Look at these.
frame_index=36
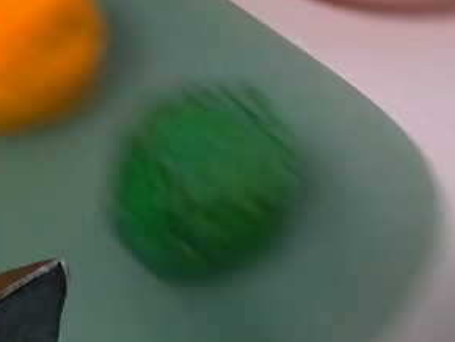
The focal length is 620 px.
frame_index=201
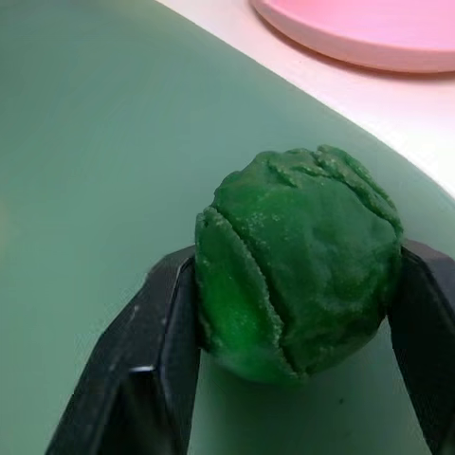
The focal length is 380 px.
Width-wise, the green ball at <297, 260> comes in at 4.4cm.
